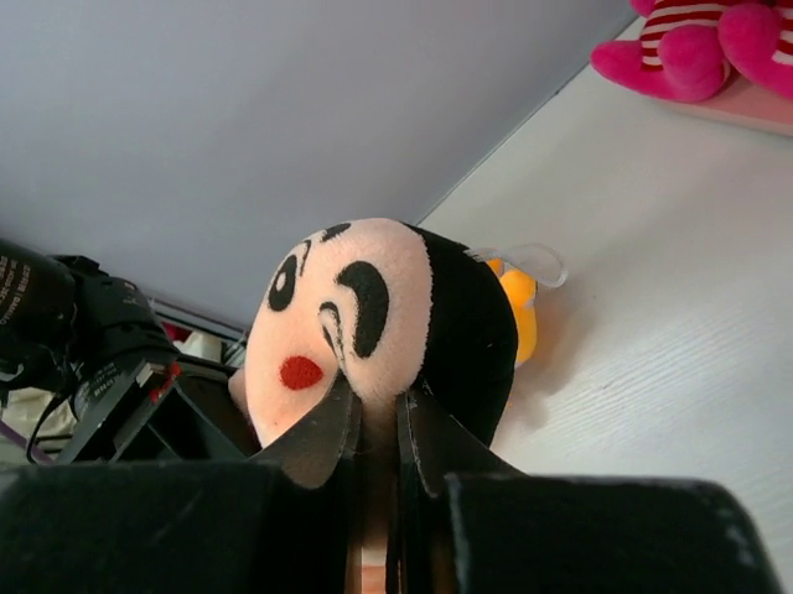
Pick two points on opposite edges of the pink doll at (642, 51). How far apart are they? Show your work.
True span ≈ 10.3 cm
Opposite edges: (594, 51), (722, 51)
Span in pixels = 722 - 594 = 128 px
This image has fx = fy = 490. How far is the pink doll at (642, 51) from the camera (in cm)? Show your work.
Depth = focal length · true span / span in pixels = 490 · 10.3 / 128 = 39.4 cm
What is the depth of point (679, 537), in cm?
3.1
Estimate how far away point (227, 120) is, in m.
0.620
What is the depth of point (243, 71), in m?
0.575
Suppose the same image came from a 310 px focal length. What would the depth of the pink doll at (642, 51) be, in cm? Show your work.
Depth = focal length · true span / span in pixels = 310 · 10.3 / 128 = 24.9 cm
